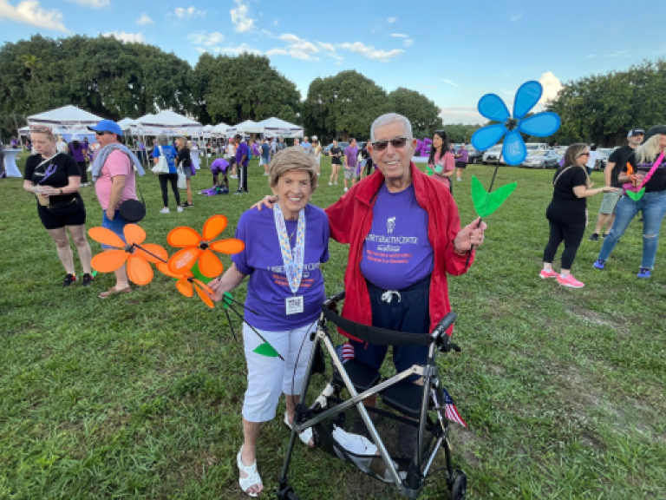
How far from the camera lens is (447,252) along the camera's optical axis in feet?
5.41

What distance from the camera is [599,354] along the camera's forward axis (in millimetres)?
2906

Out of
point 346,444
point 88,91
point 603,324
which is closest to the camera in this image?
point 346,444

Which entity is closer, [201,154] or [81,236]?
[81,236]

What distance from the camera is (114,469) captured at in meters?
1.86

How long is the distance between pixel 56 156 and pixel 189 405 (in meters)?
2.88

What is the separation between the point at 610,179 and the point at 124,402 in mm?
5935

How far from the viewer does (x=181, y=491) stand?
1753 millimetres

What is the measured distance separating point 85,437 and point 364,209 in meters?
2.20

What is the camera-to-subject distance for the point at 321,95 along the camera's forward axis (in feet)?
151

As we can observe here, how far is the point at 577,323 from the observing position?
3.38 metres

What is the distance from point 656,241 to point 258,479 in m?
5.28

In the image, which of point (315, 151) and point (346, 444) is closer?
point (346, 444)

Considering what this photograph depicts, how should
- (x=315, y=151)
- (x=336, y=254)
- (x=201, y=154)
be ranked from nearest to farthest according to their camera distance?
(x=336, y=254), (x=315, y=151), (x=201, y=154)

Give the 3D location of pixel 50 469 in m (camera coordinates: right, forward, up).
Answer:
(-1.56, 1.83, -1.21)

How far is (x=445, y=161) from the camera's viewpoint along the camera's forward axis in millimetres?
5312

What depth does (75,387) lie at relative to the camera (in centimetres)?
242

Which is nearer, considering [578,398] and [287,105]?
[578,398]

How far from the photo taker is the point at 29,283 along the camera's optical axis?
4004 mm

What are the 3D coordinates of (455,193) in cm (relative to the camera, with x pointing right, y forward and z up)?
(405, 1098, 187)

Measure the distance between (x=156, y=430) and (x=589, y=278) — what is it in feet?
16.8

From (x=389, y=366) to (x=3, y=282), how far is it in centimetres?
468

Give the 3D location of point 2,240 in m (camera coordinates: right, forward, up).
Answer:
(-5.58, 5.61, 0.17)
